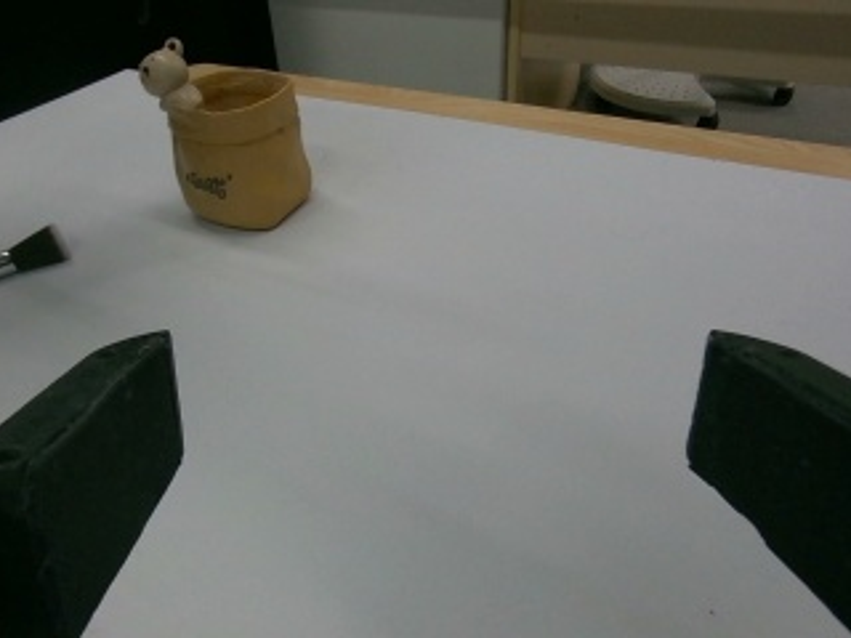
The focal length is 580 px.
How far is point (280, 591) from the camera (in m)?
0.188
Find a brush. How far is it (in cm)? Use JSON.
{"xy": [41, 251], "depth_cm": 34.8}
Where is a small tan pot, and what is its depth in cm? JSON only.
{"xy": [243, 174], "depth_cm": 33.2}
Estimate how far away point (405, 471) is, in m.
0.218
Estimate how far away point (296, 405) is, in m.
0.249
